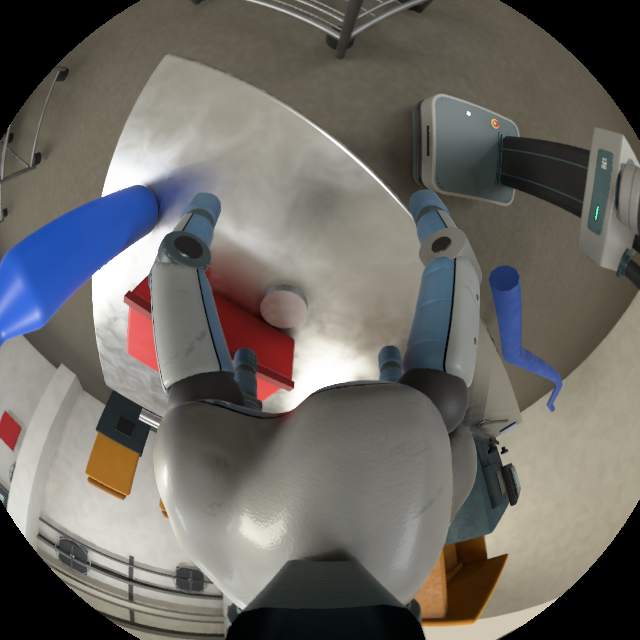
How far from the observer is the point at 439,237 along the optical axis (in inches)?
2.88

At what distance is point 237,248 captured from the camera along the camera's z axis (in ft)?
0.888

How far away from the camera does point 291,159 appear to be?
0.201 metres

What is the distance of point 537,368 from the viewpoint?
15.58 inches

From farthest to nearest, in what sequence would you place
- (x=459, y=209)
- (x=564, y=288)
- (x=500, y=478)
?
(x=564, y=288) → (x=459, y=209) → (x=500, y=478)

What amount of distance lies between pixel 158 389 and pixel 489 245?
1.826 meters

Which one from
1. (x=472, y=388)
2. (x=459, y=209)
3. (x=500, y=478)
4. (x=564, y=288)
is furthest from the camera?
(x=564, y=288)

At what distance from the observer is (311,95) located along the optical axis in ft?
2.036

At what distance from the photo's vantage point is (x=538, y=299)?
1.360 metres

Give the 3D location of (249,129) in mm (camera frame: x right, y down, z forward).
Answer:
(-79, -212, 173)

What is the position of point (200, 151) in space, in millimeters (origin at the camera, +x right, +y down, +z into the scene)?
(-142, -200, 181)

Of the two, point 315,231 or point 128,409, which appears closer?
point 315,231

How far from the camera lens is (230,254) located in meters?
0.276

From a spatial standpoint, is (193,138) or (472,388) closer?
(193,138)

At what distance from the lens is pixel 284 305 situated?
31.4 centimetres

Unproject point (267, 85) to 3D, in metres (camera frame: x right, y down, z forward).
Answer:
(-0.236, -1.056, 0.569)

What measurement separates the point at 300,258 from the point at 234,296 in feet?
0.394

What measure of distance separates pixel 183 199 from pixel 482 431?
1504mm

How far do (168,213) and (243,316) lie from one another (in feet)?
0.629

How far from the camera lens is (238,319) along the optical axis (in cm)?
31.2

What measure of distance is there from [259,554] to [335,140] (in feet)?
0.962

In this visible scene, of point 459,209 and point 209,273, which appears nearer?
point 209,273

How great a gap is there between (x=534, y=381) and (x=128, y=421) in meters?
6.541
